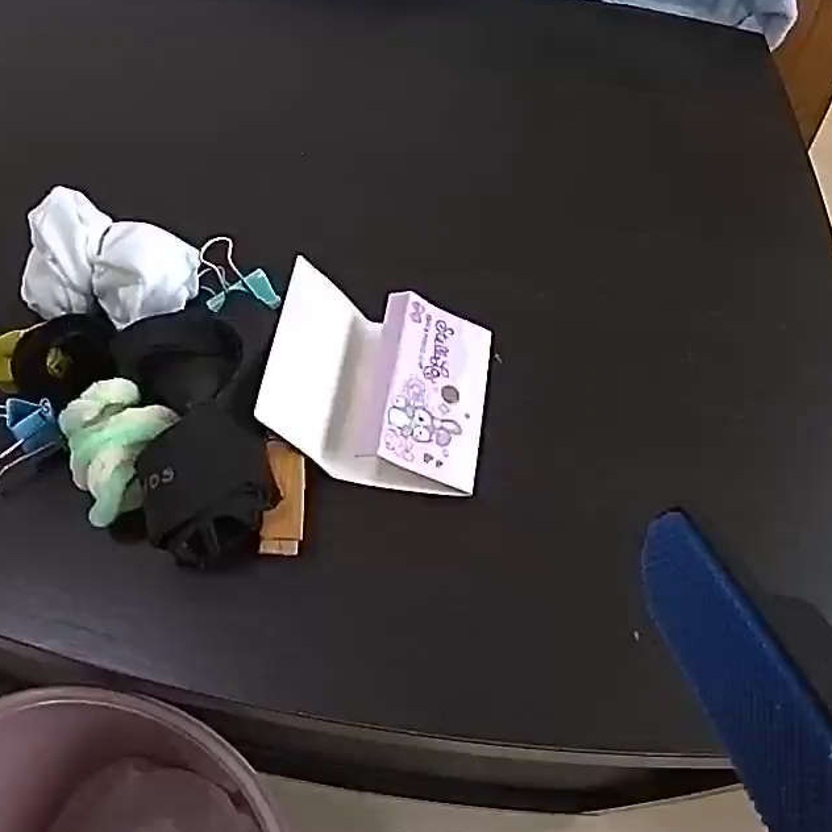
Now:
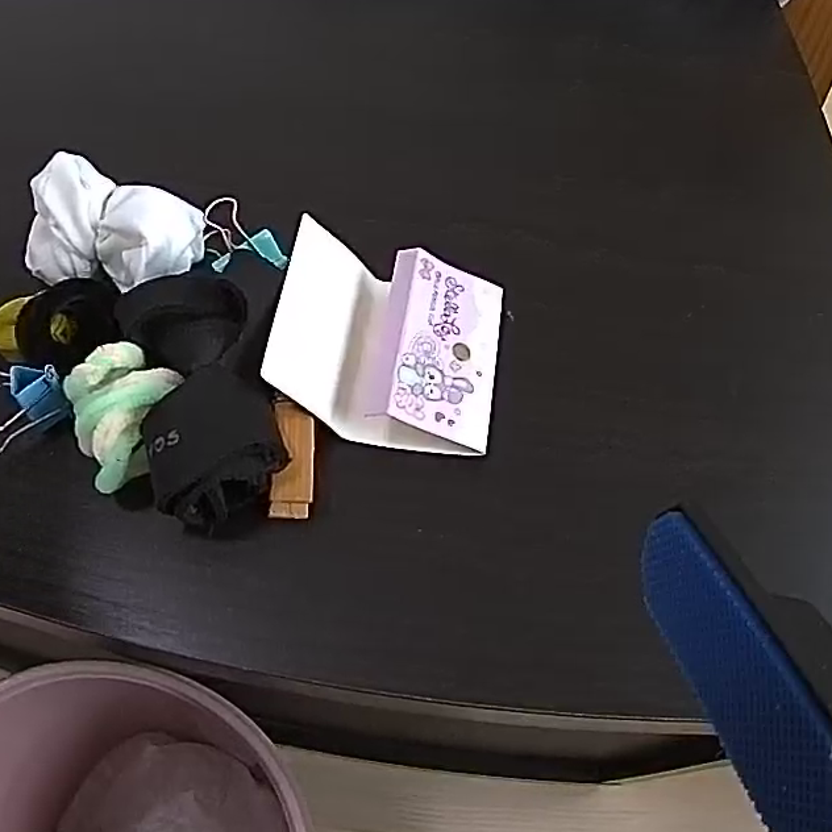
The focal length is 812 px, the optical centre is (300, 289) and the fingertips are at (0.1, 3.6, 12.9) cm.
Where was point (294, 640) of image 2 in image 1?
[280, 672]
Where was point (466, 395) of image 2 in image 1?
[454, 437]
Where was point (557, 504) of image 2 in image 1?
[542, 543]
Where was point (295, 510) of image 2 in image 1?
[285, 546]
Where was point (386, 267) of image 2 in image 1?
[378, 310]
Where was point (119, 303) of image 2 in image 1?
[115, 339]
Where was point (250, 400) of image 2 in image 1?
[243, 439]
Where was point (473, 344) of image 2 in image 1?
[462, 387]
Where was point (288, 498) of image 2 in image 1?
[279, 535]
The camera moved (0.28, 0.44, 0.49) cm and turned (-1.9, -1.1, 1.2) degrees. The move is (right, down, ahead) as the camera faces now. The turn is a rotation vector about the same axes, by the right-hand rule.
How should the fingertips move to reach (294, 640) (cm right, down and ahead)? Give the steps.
Match in image 1: (280, 672)
Lens distortion: too large to triangulate
Depth ≈ 21.2 cm
Right of the camera ≈ -0.2 cm
Down from the camera ≈ 9.8 cm
Offset = (right, down, depth) − fingertips = (-0.2, 9.8, 21.2) − (0.1, 3.6, 12.9) = (-0.3, 6.2, 8.3) cm
Between the fingers? no
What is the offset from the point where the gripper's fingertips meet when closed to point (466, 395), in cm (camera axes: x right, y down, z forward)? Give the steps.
Match in image 1: (454, 437)
Lens distortion: too large to triangulate
Depth ≈ 24.6 cm
Right of the camera = (x − centre x) × depth / focal length = (466 − 300) × 24.6 / 812 = 5.0 cm
Down from the camera = (y − centre y) × depth / focal length = (395 − 289) × 24.6 / 812 = 3.2 cm
Offset = (right, down, depth) − fingertips = (5.0, 3.2, 24.6) − (0.1, 3.6, 12.9) = (4.9, -0.4, 11.7) cm
Between the fingers? no
